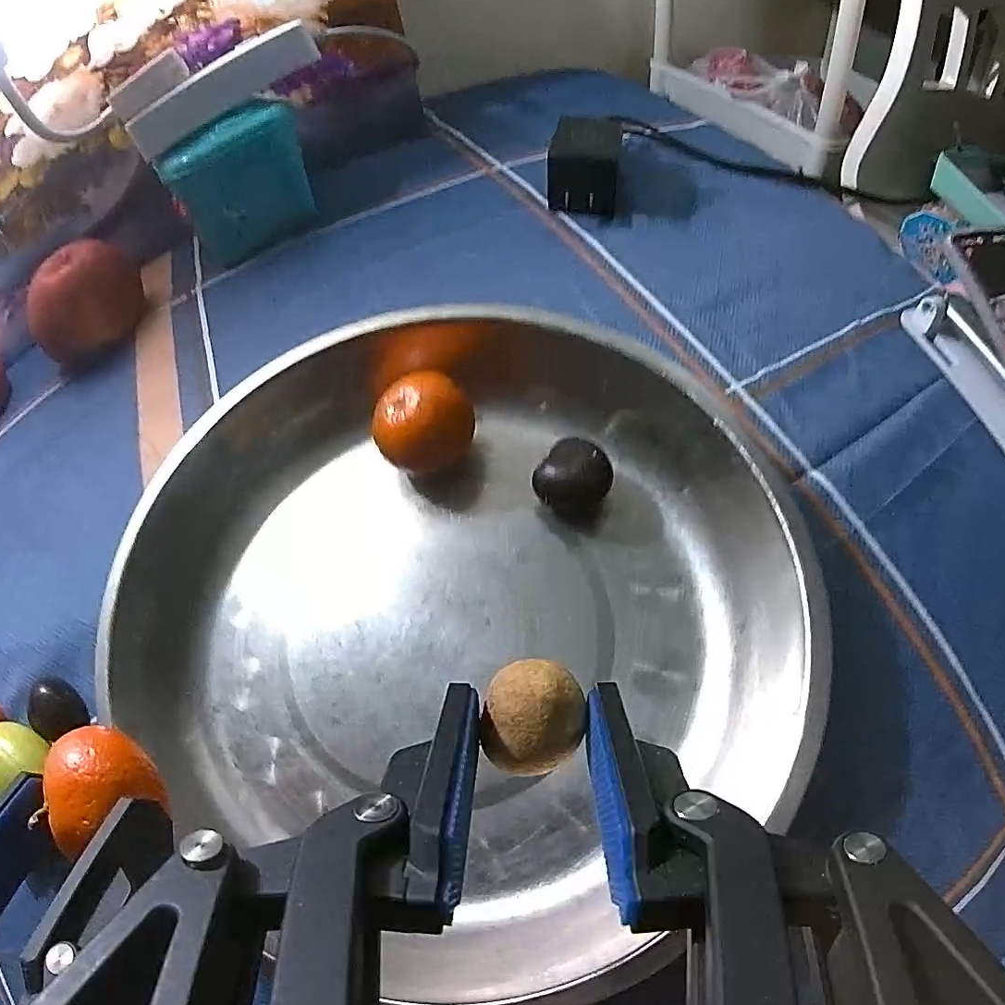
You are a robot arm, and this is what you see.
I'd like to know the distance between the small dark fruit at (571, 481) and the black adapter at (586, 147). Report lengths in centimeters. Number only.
20.2

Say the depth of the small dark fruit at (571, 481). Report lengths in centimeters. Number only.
18.5

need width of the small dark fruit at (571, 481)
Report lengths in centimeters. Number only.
2.4

